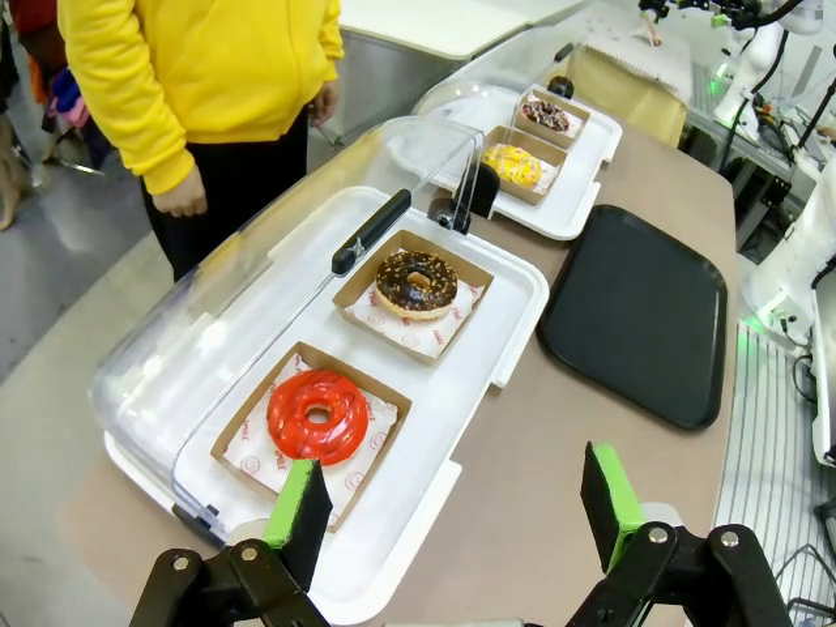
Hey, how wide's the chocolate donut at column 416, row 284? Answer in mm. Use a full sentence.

Side to side, the width of the chocolate donut at column 416, row 284 is about 89 millimetres.

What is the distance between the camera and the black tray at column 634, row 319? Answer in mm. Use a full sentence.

In camera coordinates, the black tray at column 634, row 319 has a depth of 586 millimetres.

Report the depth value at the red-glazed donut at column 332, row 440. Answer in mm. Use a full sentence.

The depth at the red-glazed donut at column 332, row 440 is 393 millimetres.

